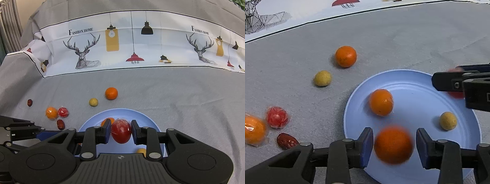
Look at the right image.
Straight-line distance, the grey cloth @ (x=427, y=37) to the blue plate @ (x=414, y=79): 0.164 meters.
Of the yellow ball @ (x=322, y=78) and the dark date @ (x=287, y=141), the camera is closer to the dark date.
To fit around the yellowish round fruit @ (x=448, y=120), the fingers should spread 0.030 meters.
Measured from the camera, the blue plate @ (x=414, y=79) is 0.325 meters away.
